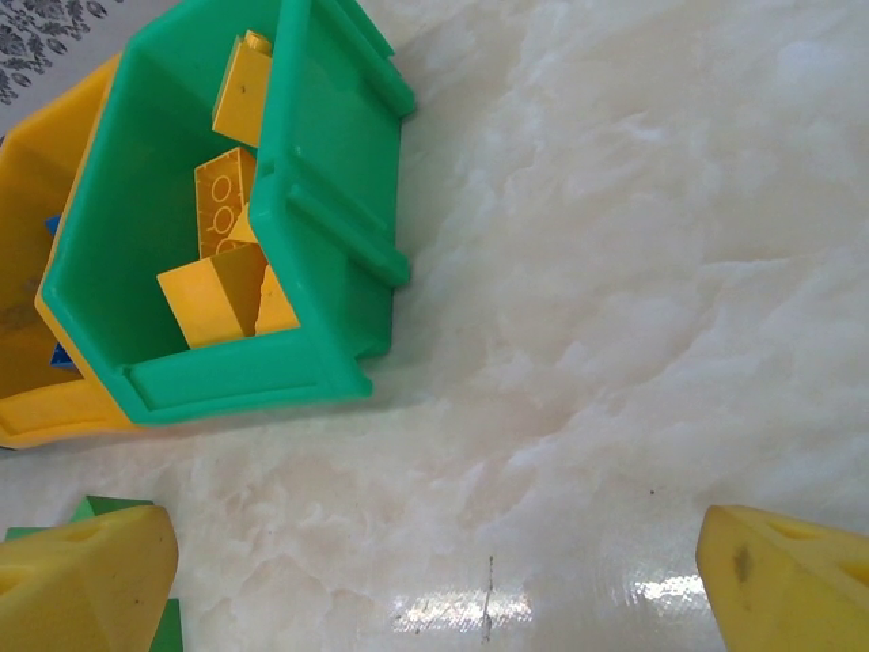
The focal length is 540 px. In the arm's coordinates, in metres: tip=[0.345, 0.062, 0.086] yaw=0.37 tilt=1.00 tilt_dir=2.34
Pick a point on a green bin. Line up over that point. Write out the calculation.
Green bin: at (340, 101)
Where the gripper would land: (576, 549)
Error right in the picture: about -0.052 m
Error up in the picture: about 0.154 m
Picture right, in the arm's axes = (cos(yaw), sin(yaw)) = (cos(0.37), sin(0.37)) = (0.932, 0.362)
Picture up, in the arm's axes = (-sin(yaw), cos(yaw)) = (-0.362, 0.932)
Move = error right * picture right + error up * picture up = -0.052 * (0.932, 0.362) + 0.154 * (-0.362, 0.932) = (-0.104, 0.125) m
Goal = tip + move = (0.345, 0.062) + (-0.104, 0.125) = (0.241, 0.187) m
Distance to move = sqrt((-0.104)^2 + 0.125^2) = 0.163 m
Lined up before the move (within 0.02 m)? 0.163 >= 0.02, so no
